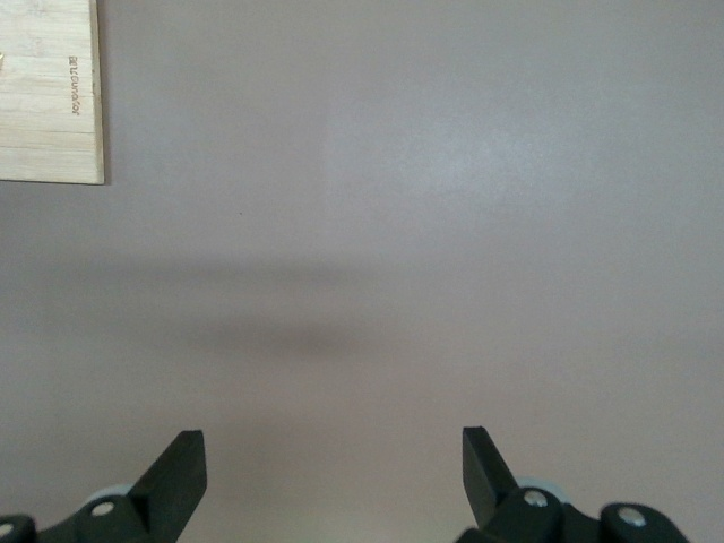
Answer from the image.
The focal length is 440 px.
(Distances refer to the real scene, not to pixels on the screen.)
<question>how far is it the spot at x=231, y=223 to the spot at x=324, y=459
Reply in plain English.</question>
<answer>The segment joining the spot at x=231, y=223 and the spot at x=324, y=459 has a length of 35.6 centimeters.</answer>
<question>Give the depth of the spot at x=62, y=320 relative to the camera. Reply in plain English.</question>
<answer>The distance from the camera to the spot at x=62, y=320 comes out to 61.4 centimeters.</answer>
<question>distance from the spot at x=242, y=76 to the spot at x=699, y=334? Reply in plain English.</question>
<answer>The estimated distance from the spot at x=699, y=334 to the spot at x=242, y=76 is 67.6 centimeters.</answer>
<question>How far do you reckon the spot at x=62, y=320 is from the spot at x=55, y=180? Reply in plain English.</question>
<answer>From the spot at x=62, y=320 to the spot at x=55, y=180 it is 19.5 centimeters.</answer>
